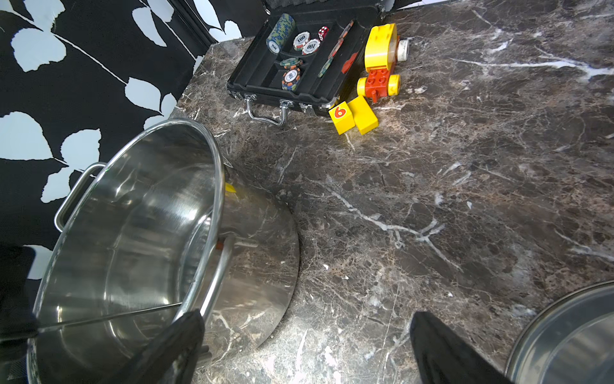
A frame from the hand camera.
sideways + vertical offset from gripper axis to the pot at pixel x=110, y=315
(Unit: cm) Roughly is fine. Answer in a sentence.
It's 25cm to the left and 16cm down in the gripper's frame.
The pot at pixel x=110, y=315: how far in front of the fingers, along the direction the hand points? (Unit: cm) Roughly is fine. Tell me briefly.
Roughly 12cm.
